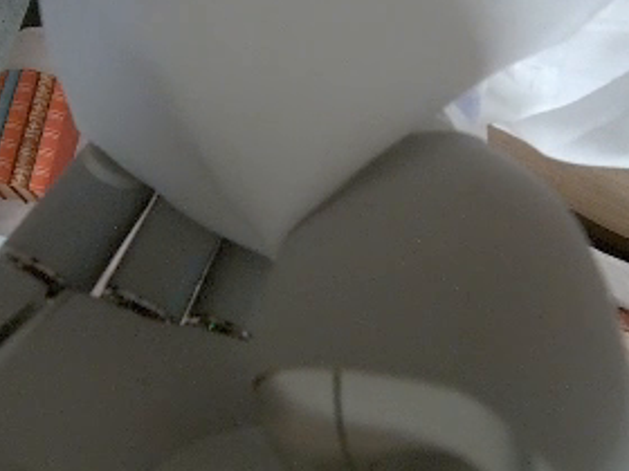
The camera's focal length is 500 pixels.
Euclidean the surface at (41, 146)–the surface at (580, 173): 17.9 inches
the surface at (41, 146) distance from lens: 16.8 inches
depth reading for the surface at (5, 25): 24.4 inches
direct distance the surface at (39, 117)–the surface at (603, 211): 20.5 inches
